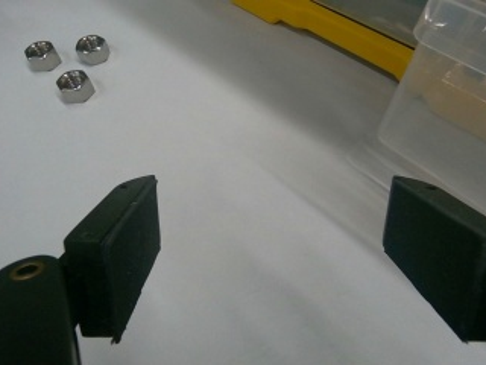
how wide would u say the shiny silver hexagonal steel nut seen at column 93, row 49 is
Tell me briefly. -> I'd say 23 millimeters.
